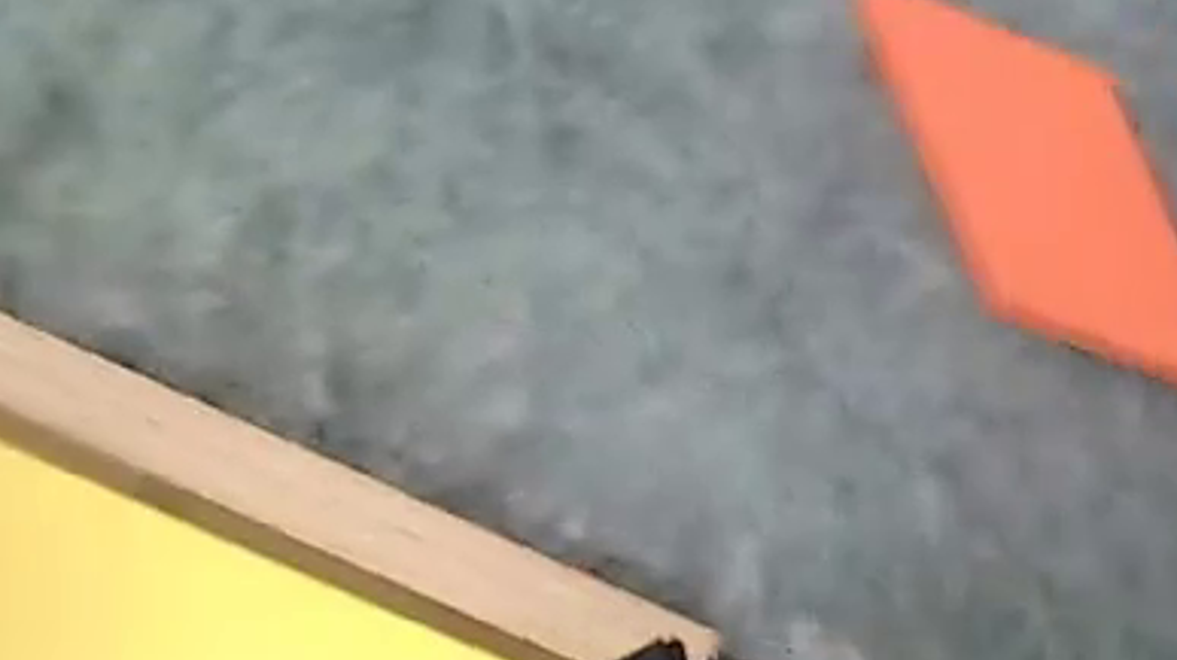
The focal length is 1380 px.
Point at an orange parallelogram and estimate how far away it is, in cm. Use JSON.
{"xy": [1047, 193], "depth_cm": 18.6}
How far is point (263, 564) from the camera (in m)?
0.170
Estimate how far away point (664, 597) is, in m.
0.185
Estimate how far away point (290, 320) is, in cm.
18.3
